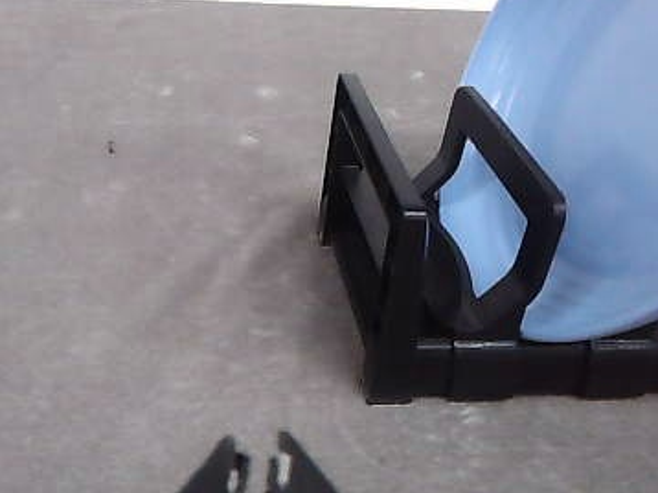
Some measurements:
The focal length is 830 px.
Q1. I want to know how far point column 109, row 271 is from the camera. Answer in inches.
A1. 13.9 inches

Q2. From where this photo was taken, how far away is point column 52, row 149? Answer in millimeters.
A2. 444 millimeters

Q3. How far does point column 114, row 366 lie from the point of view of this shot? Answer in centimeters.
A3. 30.1 centimeters

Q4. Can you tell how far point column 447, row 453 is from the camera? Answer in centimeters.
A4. 28.5 centimeters

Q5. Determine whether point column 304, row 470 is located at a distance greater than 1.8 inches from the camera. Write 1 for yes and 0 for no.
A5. 1

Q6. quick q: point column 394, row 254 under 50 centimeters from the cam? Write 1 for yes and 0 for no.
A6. 1

